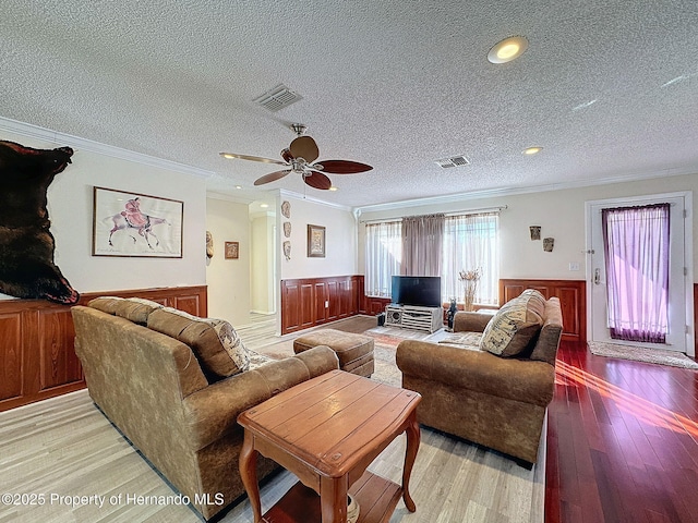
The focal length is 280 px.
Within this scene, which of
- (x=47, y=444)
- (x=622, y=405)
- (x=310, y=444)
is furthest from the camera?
(x=622, y=405)

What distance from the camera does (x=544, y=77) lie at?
1856 mm

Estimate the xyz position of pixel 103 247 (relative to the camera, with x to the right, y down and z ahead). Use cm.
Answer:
(-264, -15, 302)

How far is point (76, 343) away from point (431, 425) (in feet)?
9.92

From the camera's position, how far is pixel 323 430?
1139 mm

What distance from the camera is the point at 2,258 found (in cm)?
246

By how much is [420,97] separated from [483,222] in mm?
3634

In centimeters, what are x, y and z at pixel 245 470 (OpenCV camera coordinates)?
(-46, 93, 126)

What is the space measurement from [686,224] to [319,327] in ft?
18.6

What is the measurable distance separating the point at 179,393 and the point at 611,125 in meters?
3.83

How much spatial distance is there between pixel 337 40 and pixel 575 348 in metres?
4.93

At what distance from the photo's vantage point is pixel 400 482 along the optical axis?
1667 millimetres

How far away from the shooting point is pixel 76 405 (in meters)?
2.56

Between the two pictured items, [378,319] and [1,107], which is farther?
[378,319]

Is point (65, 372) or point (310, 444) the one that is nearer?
point (310, 444)

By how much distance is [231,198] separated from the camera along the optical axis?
5.35 meters

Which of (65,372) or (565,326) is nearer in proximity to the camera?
(65,372)

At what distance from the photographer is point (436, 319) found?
5.13 m

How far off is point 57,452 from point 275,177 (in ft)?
8.60

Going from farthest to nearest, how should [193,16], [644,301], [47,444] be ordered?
[644,301], [47,444], [193,16]

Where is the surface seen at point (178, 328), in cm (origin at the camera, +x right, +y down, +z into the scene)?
(-88, 34, 145)

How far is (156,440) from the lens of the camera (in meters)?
1.61

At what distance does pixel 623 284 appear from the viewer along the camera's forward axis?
13.5ft
